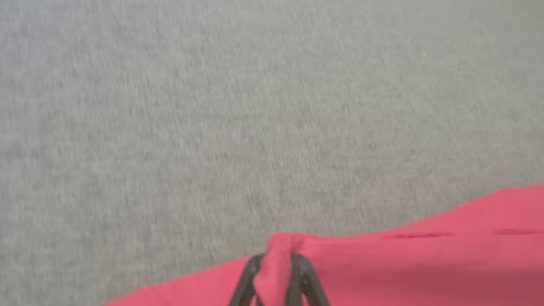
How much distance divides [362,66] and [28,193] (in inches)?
7.77

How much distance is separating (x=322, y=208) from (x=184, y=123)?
3.01 inches

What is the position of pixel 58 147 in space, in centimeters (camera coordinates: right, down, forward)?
(-8.7, -0.2, 17.8)

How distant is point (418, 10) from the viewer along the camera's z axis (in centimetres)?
34.3

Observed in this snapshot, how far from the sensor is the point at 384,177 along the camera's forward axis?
0.230 m

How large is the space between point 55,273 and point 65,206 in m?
0.027

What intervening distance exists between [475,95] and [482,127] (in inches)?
1.11

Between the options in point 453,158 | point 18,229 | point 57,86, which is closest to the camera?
point 18,229

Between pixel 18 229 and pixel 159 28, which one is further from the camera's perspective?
pixel 159 28

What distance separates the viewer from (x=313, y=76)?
253 mm

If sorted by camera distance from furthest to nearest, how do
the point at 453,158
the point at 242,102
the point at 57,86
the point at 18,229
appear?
the point at 453,158
the point at 242,102
the point at 57,86
the point at 18,229

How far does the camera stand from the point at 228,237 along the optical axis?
18.0cm

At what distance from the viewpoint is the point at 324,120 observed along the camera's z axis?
0.237 m

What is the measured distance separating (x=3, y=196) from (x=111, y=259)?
46mm

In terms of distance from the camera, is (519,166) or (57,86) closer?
(57,86)

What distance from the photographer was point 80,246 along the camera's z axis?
0.520 ft

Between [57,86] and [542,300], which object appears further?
[57,86]

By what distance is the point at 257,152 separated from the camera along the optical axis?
0.210 meters

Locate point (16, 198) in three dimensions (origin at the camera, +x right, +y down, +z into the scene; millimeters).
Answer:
(-96, 17, 161)

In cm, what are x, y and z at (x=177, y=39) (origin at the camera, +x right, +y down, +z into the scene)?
(-4.8, -5.8, 23.5)

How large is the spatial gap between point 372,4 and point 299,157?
0.160 m

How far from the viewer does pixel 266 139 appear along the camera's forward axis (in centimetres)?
21.6

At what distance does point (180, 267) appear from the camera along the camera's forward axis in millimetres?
167
